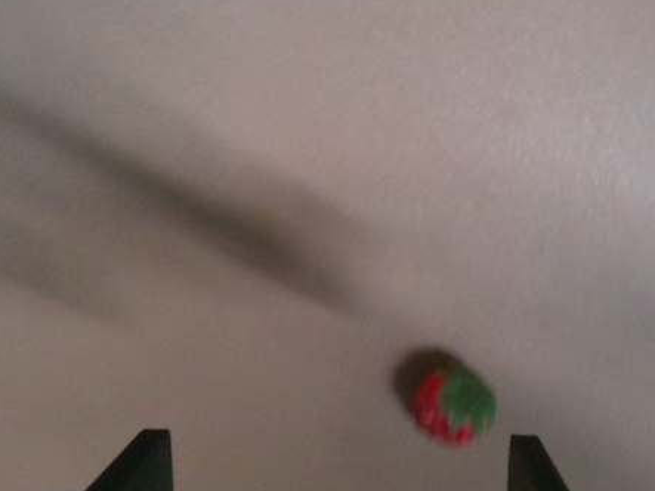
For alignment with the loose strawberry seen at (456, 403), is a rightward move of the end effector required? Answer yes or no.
yes
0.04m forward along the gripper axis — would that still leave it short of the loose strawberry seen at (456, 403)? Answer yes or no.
yes
